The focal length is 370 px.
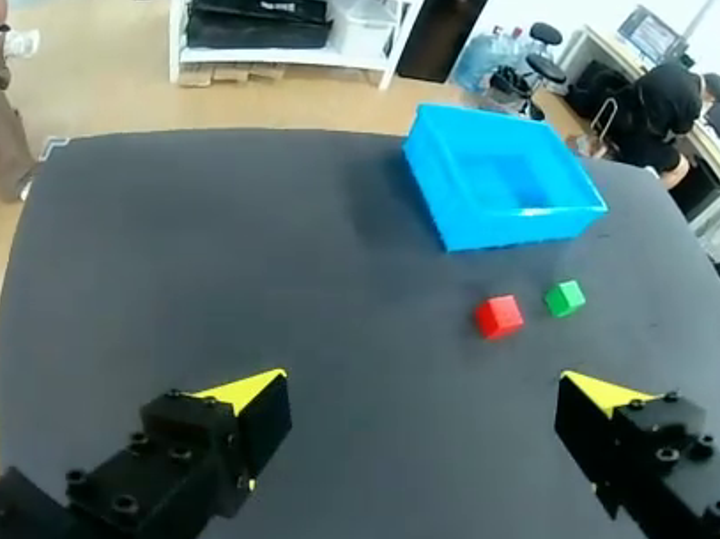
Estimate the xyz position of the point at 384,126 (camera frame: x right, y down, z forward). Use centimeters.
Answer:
(10.3, -66.8, 165.2)

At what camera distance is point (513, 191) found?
0.46m

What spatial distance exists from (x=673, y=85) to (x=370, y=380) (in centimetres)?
204.6

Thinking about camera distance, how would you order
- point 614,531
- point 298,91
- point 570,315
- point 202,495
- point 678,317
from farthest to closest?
point 298,91 > point 678,317 > point 570,315 > point 614,531 > point 202,495

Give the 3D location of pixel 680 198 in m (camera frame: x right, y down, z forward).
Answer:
(2.061, -0.432, 1.727)

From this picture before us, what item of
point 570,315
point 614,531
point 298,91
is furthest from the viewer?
point 298,91

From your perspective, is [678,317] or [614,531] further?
[678,317]

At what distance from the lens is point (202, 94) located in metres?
1.47

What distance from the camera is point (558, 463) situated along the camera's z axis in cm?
27.6

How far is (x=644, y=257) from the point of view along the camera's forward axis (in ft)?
1.58

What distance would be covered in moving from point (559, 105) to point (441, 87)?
1.16 meters

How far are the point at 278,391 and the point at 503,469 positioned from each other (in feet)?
0.82

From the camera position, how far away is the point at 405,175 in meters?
0.42

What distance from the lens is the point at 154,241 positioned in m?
0.29

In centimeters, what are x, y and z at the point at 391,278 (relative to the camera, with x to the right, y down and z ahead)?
(2.9, 0.8, 34.2)

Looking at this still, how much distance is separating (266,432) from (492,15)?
2.45m

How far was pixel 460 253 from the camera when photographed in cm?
38.2

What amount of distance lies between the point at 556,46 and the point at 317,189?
2702 mm

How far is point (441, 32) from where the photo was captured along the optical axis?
1.69 m

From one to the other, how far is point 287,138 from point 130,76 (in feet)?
5.54

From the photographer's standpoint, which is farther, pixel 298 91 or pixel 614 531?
pixel 298 91

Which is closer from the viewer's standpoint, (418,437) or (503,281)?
(418,437)

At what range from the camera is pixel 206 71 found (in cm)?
149.7
